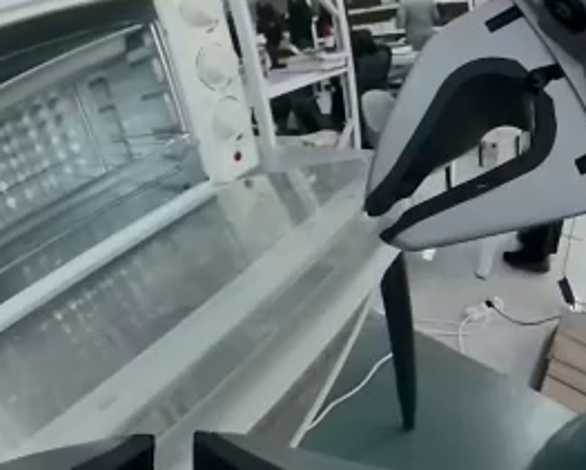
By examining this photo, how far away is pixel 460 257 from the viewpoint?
191.8 cm

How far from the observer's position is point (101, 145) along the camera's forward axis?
0.452 meters

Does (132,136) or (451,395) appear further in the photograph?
(451,395)

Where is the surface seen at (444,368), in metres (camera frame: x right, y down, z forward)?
(0.491, 0.402, 1.034)

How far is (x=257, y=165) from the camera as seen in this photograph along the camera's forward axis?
0.444 meters

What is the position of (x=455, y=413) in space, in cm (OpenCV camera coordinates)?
(48.6, 48.3, 90.0)

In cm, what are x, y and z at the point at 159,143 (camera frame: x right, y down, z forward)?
(-16.1, -11.8, 39.3)

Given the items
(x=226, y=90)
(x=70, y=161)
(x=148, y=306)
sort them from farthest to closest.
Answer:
1. (x=70, y=161)
2. (x=226, y=90)
3. (x=148, y=306)

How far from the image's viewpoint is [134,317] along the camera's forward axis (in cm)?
22.6

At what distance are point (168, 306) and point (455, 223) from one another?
192 mm

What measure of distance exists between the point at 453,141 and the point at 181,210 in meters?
0.267

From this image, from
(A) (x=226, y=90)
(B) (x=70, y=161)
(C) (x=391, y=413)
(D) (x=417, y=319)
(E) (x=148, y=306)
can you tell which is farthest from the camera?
(D) (x=417, y=319)

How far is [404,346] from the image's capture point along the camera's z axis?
0.633 m

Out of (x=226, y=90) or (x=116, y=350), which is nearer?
(x=116, y=350)

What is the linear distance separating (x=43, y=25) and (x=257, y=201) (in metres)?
0.267

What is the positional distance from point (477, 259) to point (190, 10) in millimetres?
1990

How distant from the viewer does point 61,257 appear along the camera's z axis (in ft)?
0.894

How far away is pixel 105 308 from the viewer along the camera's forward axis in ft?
0.772

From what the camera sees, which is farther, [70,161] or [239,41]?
[239,41]

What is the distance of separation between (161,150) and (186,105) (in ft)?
0.297

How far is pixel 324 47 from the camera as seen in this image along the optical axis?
1.436 metres

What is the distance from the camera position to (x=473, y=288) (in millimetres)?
1706

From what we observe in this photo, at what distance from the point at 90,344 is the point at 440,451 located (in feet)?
3.107
